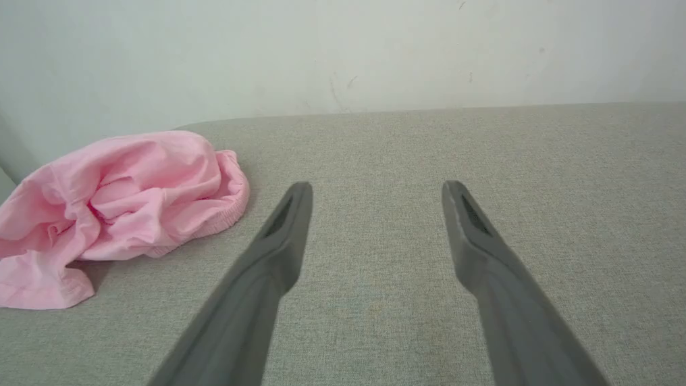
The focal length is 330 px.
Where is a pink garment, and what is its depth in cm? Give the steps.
Location: (144, 193)
Edge pixels: (64, 156), (116, 259)
Span in pixels = √((116 - 64)² + (259 - 156)²) = 115 px
True span ≈ 8.8 cm
Distance = focal length · true span / span in pixels = 330 · 8.8 / 115 = 25.3 cm
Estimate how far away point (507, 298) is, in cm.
6.5
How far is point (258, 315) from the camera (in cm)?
6.5
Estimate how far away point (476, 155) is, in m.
0.365
